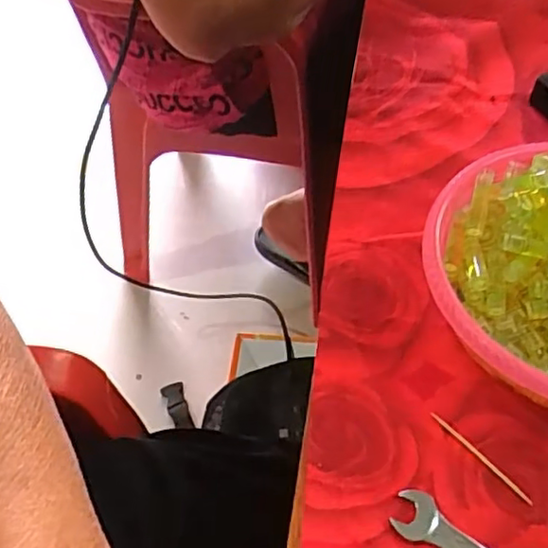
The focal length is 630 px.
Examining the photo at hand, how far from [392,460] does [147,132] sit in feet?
1.77

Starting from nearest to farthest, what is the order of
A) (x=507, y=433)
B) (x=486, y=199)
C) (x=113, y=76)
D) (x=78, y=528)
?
(x=78, y=528) → (x=507, y=433) → (x=486, y=199) → (x=113, y=76)

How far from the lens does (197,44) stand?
0.52m

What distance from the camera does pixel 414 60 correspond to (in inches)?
19.17

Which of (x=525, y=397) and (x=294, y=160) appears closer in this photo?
(x=525, y=397)

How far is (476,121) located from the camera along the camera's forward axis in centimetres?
44.9

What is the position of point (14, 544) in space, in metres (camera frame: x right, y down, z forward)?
(-0.084, 0.088, 0.209)

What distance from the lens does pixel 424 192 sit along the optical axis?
41.0cm

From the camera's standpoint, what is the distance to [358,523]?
0.964 feet

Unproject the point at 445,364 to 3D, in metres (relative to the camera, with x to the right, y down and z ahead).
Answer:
(0.093, 0.049, 0.335)

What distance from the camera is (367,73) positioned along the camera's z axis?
48.4 centimetres

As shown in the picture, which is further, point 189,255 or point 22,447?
point 189,255

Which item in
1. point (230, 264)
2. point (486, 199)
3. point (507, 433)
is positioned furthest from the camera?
point (230, 264)

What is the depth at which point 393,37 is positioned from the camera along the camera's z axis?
0.51 meters

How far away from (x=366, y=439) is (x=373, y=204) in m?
0.16

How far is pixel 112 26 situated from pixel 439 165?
36.4 centimetres

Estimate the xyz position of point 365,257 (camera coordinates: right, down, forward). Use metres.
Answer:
(0.056, -0.010, 0.381)

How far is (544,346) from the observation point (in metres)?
0.32

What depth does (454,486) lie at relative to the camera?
304mm

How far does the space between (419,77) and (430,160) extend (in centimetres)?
9.2

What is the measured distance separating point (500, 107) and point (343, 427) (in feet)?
0.93

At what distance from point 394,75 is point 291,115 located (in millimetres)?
198

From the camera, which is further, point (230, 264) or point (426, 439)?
point (230, 264)
